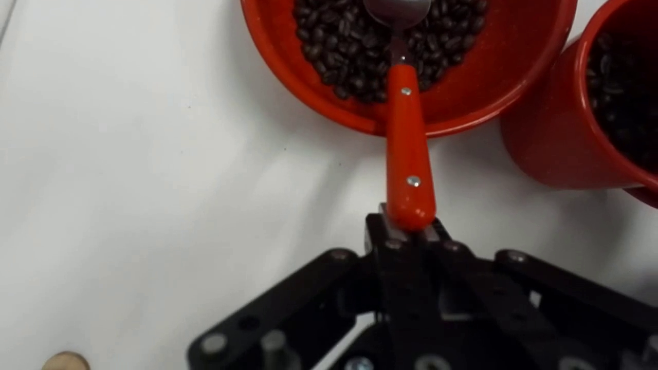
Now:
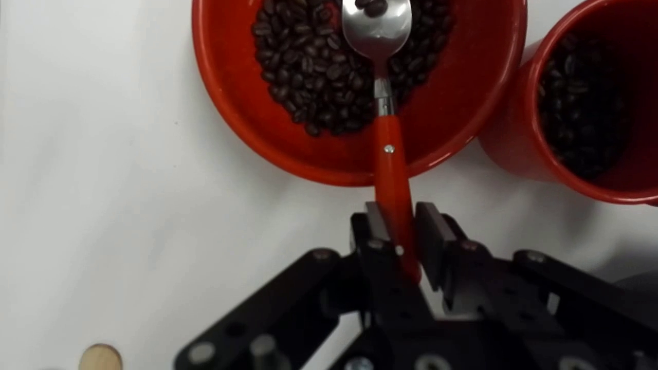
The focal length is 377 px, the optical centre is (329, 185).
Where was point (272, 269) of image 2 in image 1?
[278, 273]
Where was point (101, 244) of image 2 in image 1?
[90, 235]
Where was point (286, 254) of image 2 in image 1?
[295, 257]
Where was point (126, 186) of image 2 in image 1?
[128, 172]
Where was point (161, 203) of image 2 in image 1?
[163, 193]
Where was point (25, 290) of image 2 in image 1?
out of view
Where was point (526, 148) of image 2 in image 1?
[570, 133]
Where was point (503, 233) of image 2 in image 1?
[530, 247]
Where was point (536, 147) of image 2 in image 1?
[586, 126]
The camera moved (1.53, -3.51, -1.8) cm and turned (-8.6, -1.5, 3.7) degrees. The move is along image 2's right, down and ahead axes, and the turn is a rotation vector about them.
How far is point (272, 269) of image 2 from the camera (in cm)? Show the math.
Same point in image 1: (278, 273)
Lens distortion: small
Without the rotation = (278, 273) rotated by (8.6, 1.5, -3.7) degrees = (293, 217)
Parallax in y = 217 − 269 = -52 px
Pixels from centre = 217 − 185 = 32 px
Depth = (focal length × move down − pixels from centre × move ahead) ÷ parallax = (377 × (-3.51) − 32 × (-1.8)) ÷ (-52) = (-1323.27 − (-57.6)) ÷ (-52) = -1265.67 ÷ (-52) = 24.3 cm
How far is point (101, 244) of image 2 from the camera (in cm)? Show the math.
Same point in image 1: (90, 235)
Lens distortion: small
Without the rotation = (90, 235) rotated by (8.6, 1.5, -3.7) degrees = (108, 192)
Parallax in y = 192 − 244 = -52 px
Pixels from centre = 192 − 185 = 7 px
Depth = (focal length × move down − pixels from centre × move ahead) ÷ parallax = (377 × (-3.51) − 7 × (-1.8)) ÷ (-52) = (-1323.27 − (-12.6)) ÷ (-52) = -1310.67 ÷ (-52) = 25.2 cm
